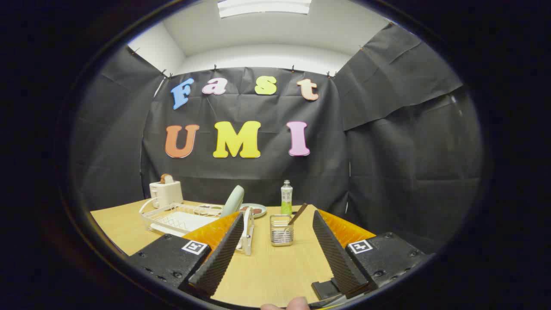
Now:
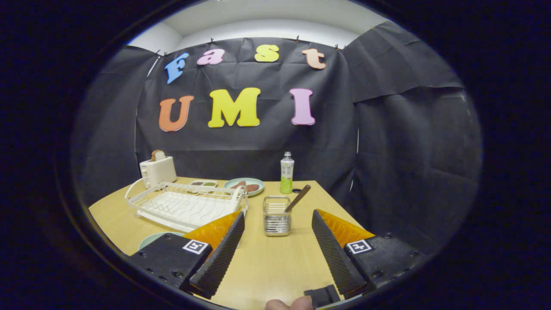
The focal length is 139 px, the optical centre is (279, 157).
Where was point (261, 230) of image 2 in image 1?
[267, 242]
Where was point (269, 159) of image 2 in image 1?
[270, 188]
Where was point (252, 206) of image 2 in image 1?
[257, 225]
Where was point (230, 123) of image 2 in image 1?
[233, 154]
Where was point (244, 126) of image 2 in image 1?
[246, 158]
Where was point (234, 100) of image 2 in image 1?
[237, 132]
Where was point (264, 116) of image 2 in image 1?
[264, 148]
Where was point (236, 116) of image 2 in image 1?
[238, 147]
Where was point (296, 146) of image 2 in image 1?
[294, 175]
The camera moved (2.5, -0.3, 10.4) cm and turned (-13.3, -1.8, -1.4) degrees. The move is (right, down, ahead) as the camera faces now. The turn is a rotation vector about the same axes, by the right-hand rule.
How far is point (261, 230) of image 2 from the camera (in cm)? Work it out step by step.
In image 1: (267, 242)
Lens distortion: too large to triangulate
Depth ≈ 34.2 cm
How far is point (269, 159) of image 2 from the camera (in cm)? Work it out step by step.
In image 1: (270, 188)
Lens distortion: small
Without the rotation = (270, 188) rotated by (13.3, 1.8, 1.4) degrees = (274, 155)
Disparity in x = 274 − 269 = 5 px, too small to triangulate
Depth ≈ 92.2 cm
